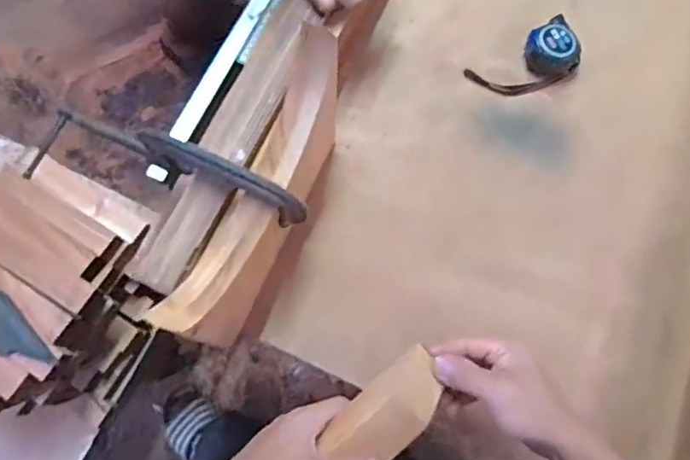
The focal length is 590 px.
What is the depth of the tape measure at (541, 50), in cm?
69.9
